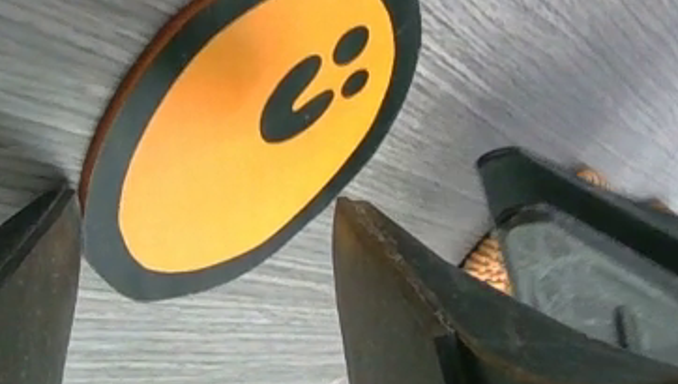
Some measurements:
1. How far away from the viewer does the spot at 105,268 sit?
16.4 cm
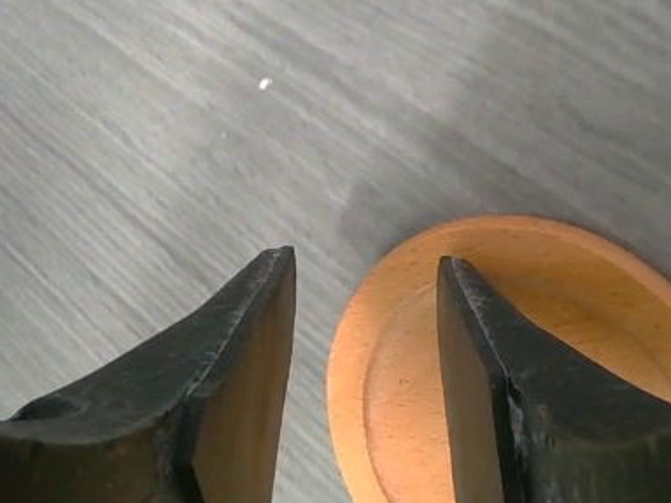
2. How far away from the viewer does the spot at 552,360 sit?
9.1 cm
